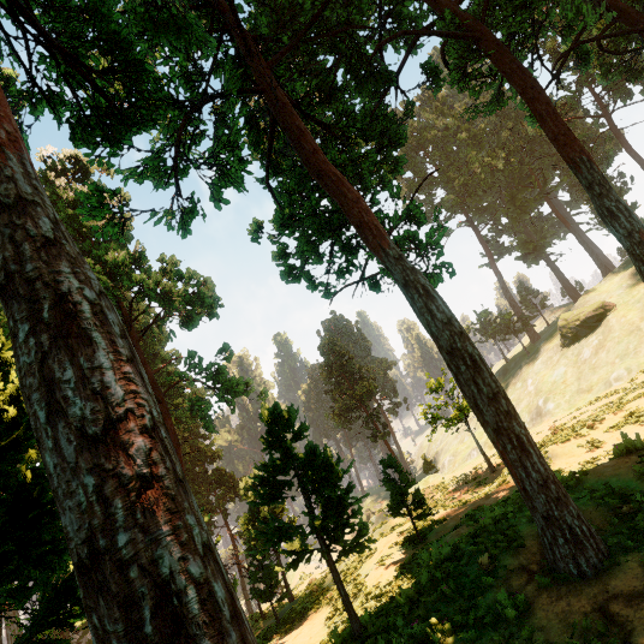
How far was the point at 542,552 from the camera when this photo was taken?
8.02 meters

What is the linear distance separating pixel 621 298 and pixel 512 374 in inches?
712

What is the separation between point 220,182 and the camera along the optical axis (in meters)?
9.98

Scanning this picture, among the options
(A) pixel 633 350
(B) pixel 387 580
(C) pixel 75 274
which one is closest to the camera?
(C) pixel 75 274

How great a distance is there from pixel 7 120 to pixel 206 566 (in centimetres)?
297

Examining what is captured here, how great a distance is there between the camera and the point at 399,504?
1629cm

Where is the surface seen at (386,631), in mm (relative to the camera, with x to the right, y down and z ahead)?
(1467, 7083, 8566)

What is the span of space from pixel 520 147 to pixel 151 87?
66.0 metres

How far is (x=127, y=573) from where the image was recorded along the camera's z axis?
4.73 feet

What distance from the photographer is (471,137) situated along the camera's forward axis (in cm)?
6704

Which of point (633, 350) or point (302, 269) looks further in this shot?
point (633, 350)

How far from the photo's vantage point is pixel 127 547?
1468 mm

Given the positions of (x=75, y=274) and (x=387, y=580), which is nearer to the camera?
(x=75, y=274)

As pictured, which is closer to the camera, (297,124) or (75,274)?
(75,274)

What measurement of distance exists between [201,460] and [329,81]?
4015 centimetres

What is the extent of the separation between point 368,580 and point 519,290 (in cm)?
6314

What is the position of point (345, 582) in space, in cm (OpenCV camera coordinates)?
(104, 1165, 1682)

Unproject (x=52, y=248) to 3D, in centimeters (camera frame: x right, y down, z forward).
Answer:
(-144, -39, 206)

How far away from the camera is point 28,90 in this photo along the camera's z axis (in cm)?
818

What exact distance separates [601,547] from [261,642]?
1620cm

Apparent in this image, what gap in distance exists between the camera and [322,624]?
47.5 feet

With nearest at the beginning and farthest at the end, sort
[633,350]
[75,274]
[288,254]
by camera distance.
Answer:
1. [75,274]
2. [288,254]
3. [633,350]

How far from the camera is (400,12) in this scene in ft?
39.5
